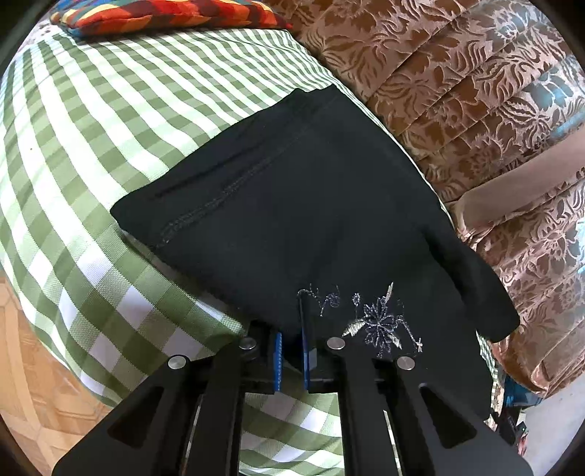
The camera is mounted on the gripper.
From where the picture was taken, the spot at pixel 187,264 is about 4.0 in away.
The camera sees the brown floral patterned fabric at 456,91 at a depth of 11.0 in.
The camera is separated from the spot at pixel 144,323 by 3.4 in.
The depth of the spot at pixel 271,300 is 4.4 in.
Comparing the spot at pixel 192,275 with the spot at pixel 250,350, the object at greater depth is the spot at pixel 192,275.
